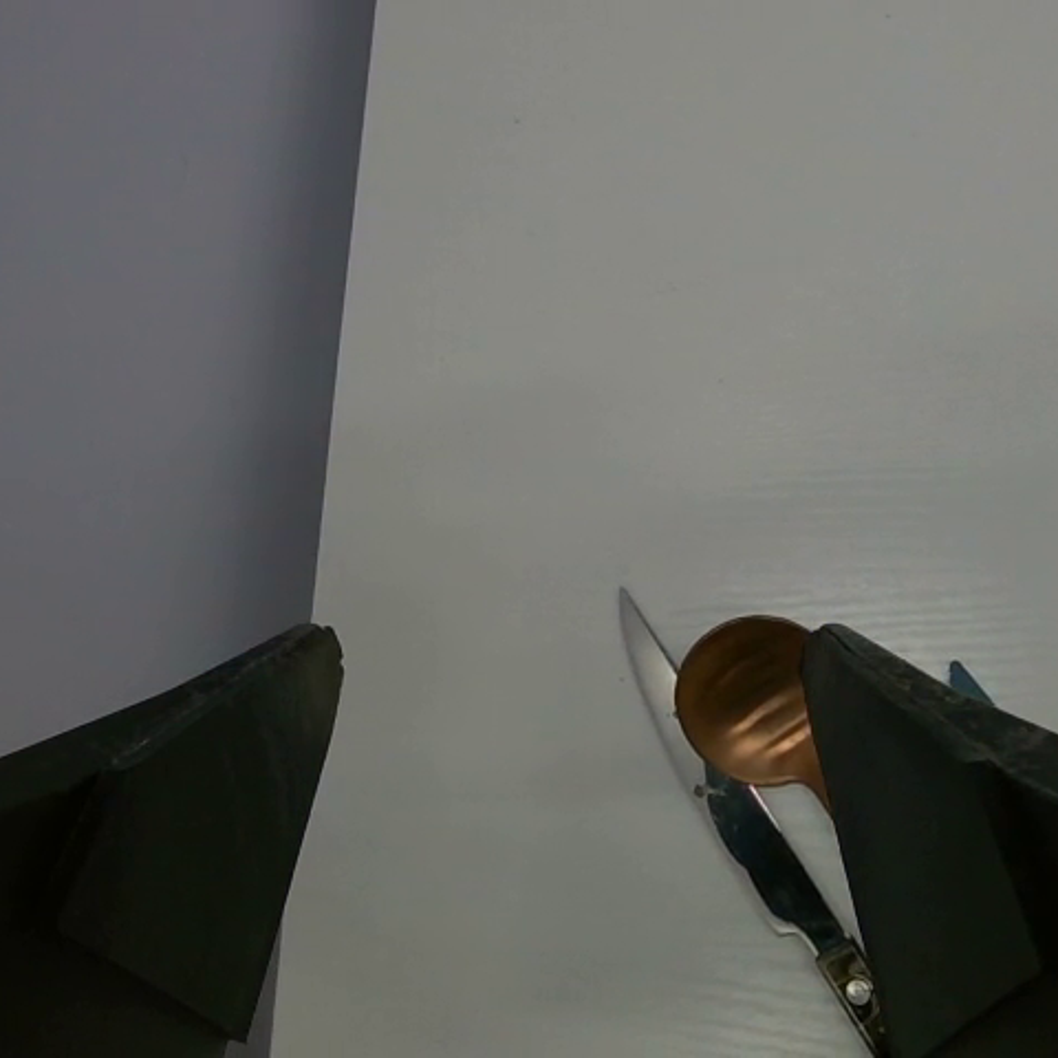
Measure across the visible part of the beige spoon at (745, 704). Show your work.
Actual size ≈ 4.7 cm
Opposite edges: (735, 620), (755, 782)
Apparent size = √((755 − 735)² + (782 − 620)²) = 163 px
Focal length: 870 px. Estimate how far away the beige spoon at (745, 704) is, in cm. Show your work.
Depth = focal length × actual size / apparent size = 870 × 4.7 / 163 = 25.1 cm
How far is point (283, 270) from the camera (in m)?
0.365
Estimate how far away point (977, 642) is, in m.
0.241
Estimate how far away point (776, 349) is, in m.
0.281
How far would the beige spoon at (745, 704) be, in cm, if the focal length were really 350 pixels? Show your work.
Depth = focal length × actual size / apparent size = 350 × 4.7 / 163 = 10.1 cm
